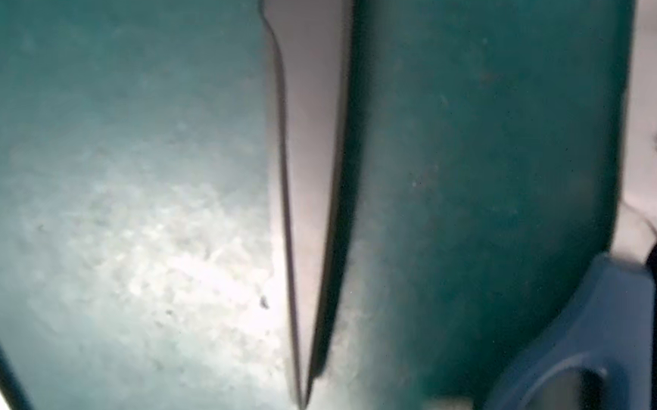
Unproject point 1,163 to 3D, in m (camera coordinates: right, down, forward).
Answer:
(-0.058, -0.007, 0.111)

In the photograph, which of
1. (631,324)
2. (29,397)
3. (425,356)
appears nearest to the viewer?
(631,324)

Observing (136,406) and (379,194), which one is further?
(136,406)

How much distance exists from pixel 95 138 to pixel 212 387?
2.00 inches

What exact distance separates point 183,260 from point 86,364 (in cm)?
3.1

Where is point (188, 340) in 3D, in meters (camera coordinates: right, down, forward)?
(-0.027, 0.026, 0.112)

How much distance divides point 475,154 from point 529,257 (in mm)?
22

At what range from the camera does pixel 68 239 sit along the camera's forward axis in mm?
112

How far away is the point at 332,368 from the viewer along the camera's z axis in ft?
0.35

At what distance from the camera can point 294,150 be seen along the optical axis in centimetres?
9.4

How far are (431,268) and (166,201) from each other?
5.2 centimetres

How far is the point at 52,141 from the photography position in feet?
0.35

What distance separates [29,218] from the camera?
11.2 cm

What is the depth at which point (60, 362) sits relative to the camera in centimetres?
11.9

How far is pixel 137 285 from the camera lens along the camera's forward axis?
0.11 meters

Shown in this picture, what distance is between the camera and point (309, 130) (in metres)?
0.09

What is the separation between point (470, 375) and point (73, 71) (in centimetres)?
9.2

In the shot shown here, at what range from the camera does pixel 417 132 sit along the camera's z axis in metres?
0.09

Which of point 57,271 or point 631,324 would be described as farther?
point 57,271

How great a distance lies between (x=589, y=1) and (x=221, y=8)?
0.06 metres

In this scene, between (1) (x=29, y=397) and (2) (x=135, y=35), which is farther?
(1) (x=29, y=397)

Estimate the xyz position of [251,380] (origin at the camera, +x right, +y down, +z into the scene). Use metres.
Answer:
(-0.014, 0.034, 0.112)

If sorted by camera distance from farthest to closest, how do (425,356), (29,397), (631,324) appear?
(29,397)
(425,356)
(631,324)
